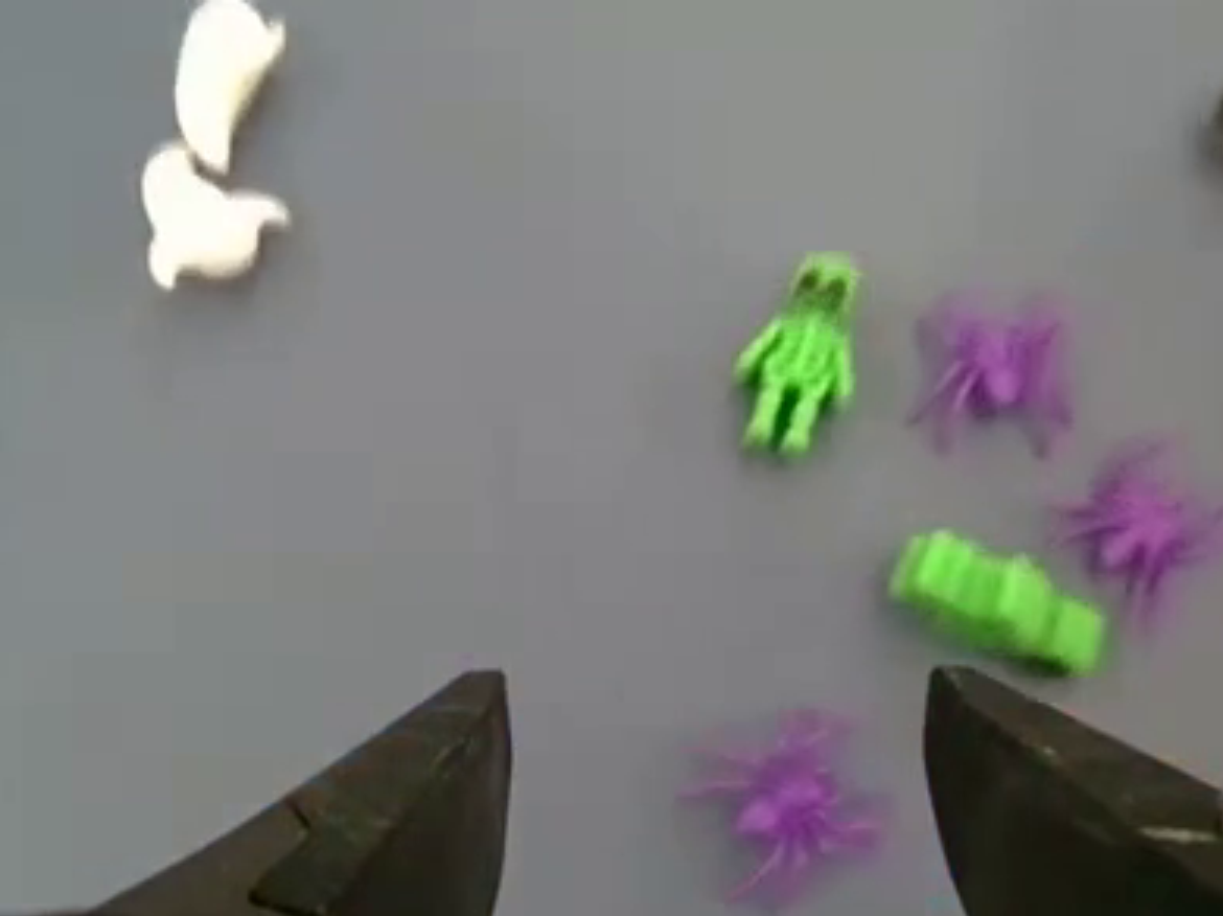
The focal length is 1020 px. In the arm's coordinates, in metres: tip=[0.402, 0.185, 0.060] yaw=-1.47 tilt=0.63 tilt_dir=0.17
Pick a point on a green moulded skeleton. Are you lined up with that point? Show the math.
Green moulded skeleton: pixel (794, 365)
Where the gripper would land if it went straight down: (700, 771)
Error right in the image ≈ 0.017 m
Error up in the image ≈ 0.066 m
Image right, in the arm's axes = (cos(yaw), sin(yaw)) = (cos(-1.47), sin(-1.47)) = (0.101, -0.995)
Image up, in the arm's axes = (-sin(yaw), cos(yaw)) = (0.995, 0.101)
Move = error right · image right + error up · image up = 0.017 · (0.101, -0.995) + 0.066 · (0.995, 0.101) = (0.067, -0.010) m
Goal = tip + move = (0.402, 0.185) + (0.067, -0.010) = (0.469, 0.175) m
Length of the move = √(0.067² + (-0.010)²) = 0.068 m
Lined up (within 0.02 m)? 0.068 ≥ 0.02, so no
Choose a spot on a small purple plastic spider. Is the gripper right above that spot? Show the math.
Small purple plastic spider: pixel (995, 359)
Where the gripper would land if it went straight down: (700, 771)
Error right in the image ≈ 0.052 m
Error up in the image ≈ 0.070 m
Image right, in the arm's axes = (cos(yaw), sin(yaw)) = (cos(-1.47), sin(-1.47)) = (0.101, -0.995)
Image up, in the arm's axes = (-sin(yaw), cos(yaw)) = (0.995, 0.101)
Move = error right · image right + error up · image up = 0.052 · (0.101, -0.995) + 0.070 · (0.995, 0.101) = (0.075, -0.045) m
Goal = tip + move = (0.402, 0.185) + (0.075, -0.045) = (0.477, 0.140) m
Length of the move = √(0.075² + (-0.045)²) = 0.087 m
Lined up (within 0.02 m)? 0.087 ≥ 0.02, so no
